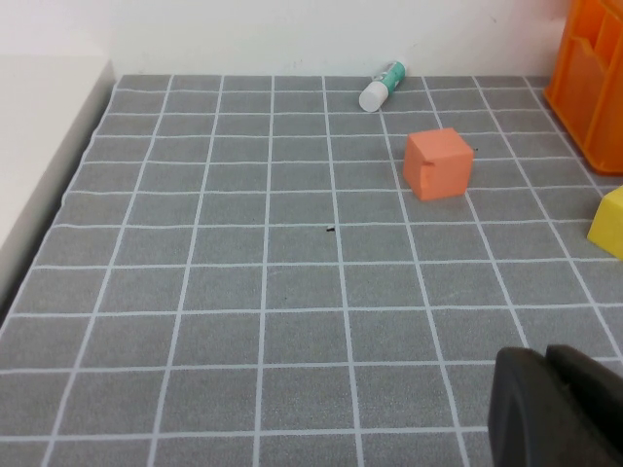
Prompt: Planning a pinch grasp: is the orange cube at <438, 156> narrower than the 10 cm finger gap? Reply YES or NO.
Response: YES

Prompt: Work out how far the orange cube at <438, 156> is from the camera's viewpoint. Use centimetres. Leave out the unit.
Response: 40.9

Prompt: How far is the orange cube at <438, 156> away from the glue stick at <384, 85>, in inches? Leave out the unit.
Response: 5.8

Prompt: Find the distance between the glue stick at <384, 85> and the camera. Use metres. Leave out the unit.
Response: 0.531

